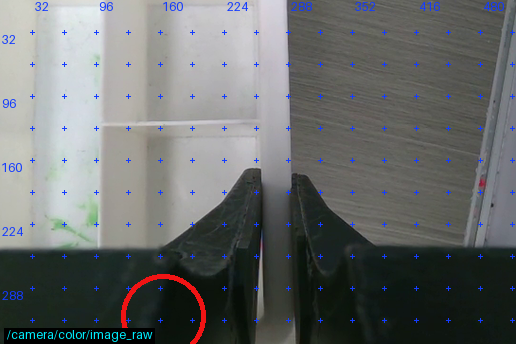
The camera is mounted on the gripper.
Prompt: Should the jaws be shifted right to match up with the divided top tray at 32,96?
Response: nope

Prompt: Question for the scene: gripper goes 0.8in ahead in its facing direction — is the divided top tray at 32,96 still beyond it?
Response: yep

